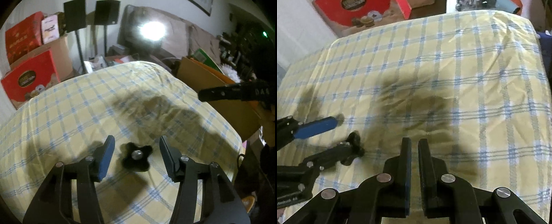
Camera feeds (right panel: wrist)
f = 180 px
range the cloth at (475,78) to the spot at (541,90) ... 8.3 cm
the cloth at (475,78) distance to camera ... 20.4 cm
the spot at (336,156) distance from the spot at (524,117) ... 19.6 cm
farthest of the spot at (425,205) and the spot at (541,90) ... the spot at (541,90)
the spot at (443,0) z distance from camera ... 61.2 cm
